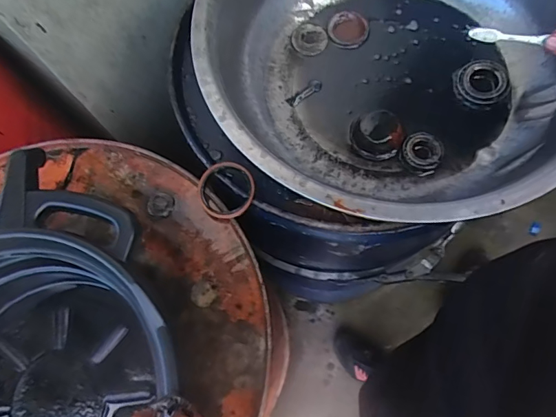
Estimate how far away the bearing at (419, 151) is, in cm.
58.7
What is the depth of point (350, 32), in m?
0.663
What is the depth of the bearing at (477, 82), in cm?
61.3
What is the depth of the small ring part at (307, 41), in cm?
67.1
